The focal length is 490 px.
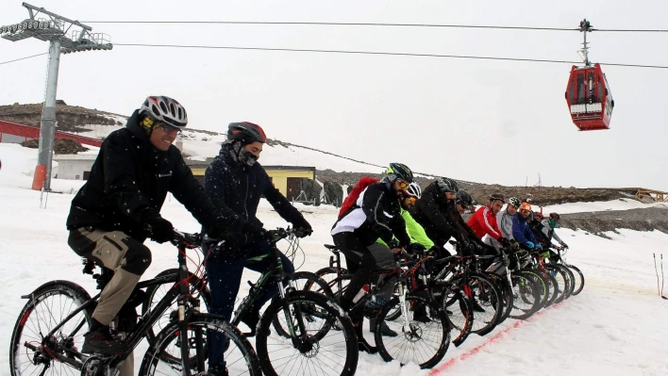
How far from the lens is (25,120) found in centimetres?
6319

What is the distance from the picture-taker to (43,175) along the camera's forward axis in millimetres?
23203

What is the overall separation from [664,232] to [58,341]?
32032 millimetres

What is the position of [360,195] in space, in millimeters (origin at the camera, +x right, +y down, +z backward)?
(318, 89, -5801)

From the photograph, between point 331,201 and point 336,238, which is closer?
point 336,238

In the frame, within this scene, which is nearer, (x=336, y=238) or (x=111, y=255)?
(x=111, y=255)

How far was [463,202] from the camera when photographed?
8.00 meters

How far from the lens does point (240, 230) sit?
3.73m

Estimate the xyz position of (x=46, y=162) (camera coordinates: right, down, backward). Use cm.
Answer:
(-1455, -129, -2486)

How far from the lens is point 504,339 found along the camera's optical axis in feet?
20.5

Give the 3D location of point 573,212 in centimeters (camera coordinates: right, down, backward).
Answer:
(1447, 148, -2969)

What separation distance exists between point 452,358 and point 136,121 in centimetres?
394

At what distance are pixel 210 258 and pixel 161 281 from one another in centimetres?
48

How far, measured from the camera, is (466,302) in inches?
231

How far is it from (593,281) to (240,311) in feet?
38.4

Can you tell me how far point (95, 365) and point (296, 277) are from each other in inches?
74.1

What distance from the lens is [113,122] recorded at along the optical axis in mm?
68938

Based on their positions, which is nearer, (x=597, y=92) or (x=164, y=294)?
(x=164, y=294)

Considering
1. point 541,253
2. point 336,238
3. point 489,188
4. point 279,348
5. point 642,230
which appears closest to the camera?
point 279,348

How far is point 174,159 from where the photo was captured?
3.71 m

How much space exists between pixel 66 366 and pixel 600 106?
15.8 meters

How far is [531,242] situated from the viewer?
29.6 feet

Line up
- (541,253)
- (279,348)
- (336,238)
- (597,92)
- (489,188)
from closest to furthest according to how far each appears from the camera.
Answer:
(279,348)
(336,238)
(541,253)
(597,92)
(489,188)
